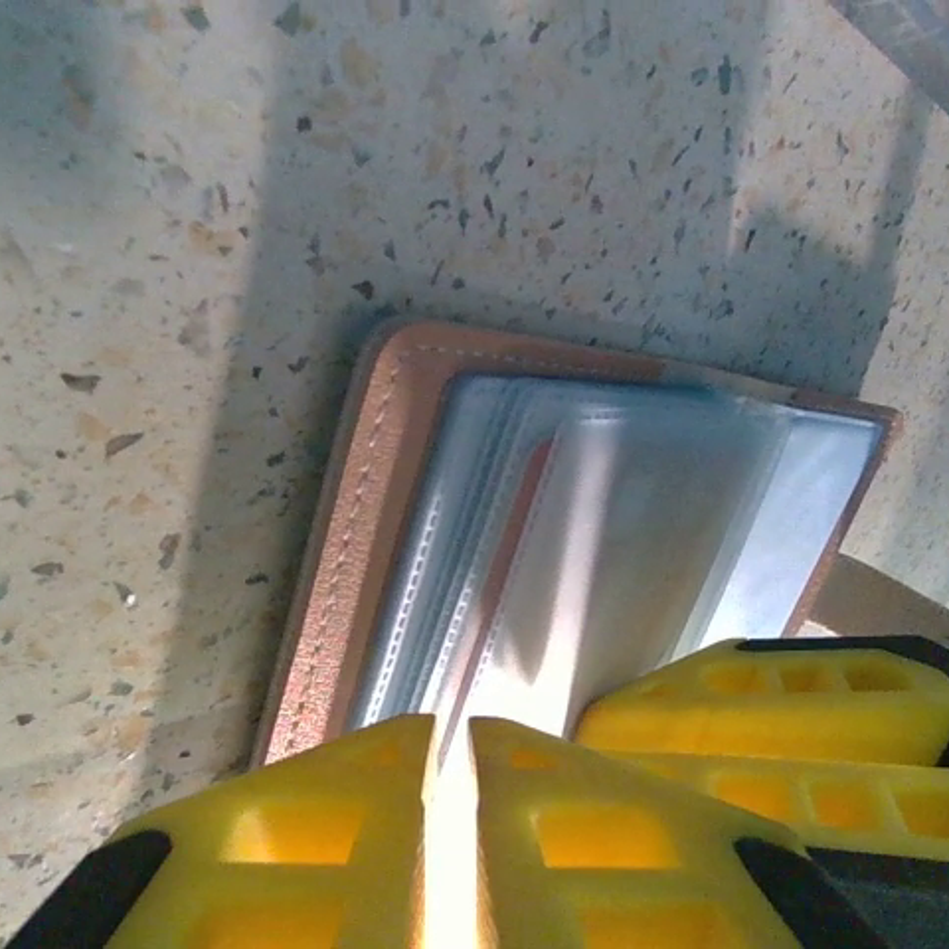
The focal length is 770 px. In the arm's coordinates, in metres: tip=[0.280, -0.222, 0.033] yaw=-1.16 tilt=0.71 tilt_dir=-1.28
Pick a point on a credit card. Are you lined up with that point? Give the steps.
Credit card: pixel (534, 497)
Where the gripper would land if lowered straight down: (379, 684)
Gap right in the image ≈ 0.026 m
Gap up in the image ≈ 0.019 m
Image right, in the arm's axes = (cos(yaw), sin(yaw)) = (cos(-1.16), sin(-1.16)) = (0.399, -0.917)
Image up, in the arm's axes = (-sin(yaw), cos(yaw)) = (0.917, 0.399)
Move = gap right * image right + gap up * image up = 0.026 * (0.399, -0.917) + 0.019 * (0.917, 0.399) = (0.028, -0.016) m
Goal = tip + move = (0.280, -0.222) + (0.028, -0.016) = (0.308, -0.238) m
Length of the move = sqrt(0.028^2 + (-0.016)^2) = 0.032 m
Lined up (within 0.02 m)? 0.032 >= 0.02, so no
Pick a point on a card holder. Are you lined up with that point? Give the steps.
Card holder: pixel (339, 556)
Where the gripper would land if lowered straight down: (379, 684)
Gap right in the image ≈ -0.003 m
Gap up in the image ≈ 0.021 m
Image right, in the arm's axes = (cos(yaw), sin(yaw)) = (cos(-1.16), sin(-1.16)) = (0.399, -0.917)
Image up, in the arm's axes = (-sin(yaw), cos(yaw)) = (0.917, 0.399)
Move = gap right * image right + gap up * image up = -0.003 * (0.399, -0.917) + 0.021 * (0.917, 0.399) = (0.018, 0.011) m
Goal = tip + move = (0.280, -0.222) + (0.018, 0.011) = (0.298, -0.211) m
Length of the move = sqrt(0.018^2 + 0.011^2) = 0.021 m
Lined up (within 0.02 m)? 0.021 >= 0.02, so no
